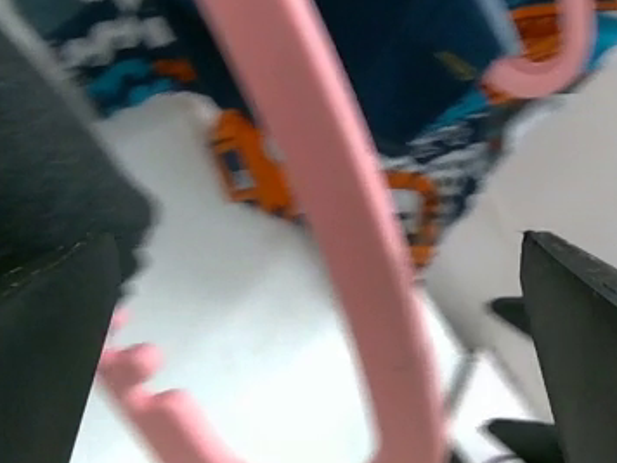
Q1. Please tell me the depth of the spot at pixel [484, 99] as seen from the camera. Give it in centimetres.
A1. I'd say 63.7 cm.

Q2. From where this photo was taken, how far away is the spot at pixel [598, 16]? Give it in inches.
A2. Close to 21.6 in.

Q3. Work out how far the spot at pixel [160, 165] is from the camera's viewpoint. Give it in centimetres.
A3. 69.6 cm.

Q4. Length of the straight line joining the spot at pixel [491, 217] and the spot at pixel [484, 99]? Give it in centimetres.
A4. 32.0 cm or so.

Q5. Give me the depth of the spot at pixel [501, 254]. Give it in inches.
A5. The spot at pixel [501, 254] sits about 37.1 in away.

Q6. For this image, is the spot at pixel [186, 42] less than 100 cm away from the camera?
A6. yes

